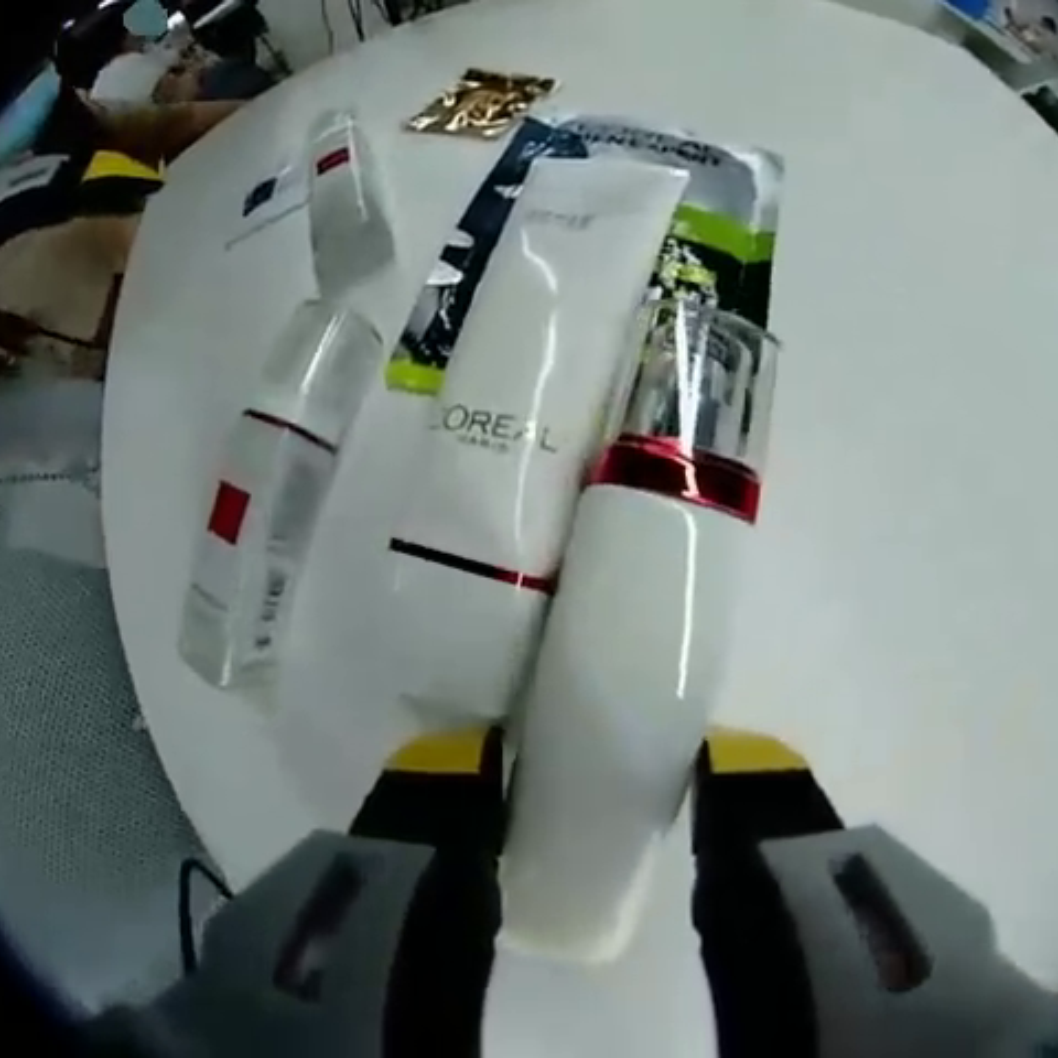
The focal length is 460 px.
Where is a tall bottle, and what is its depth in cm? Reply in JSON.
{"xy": [627, 684], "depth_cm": 8.7}
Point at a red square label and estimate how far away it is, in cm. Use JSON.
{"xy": [230, 508], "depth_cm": 10.0}
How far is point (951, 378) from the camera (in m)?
0.138
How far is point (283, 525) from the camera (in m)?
0.111
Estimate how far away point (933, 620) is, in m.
0.126
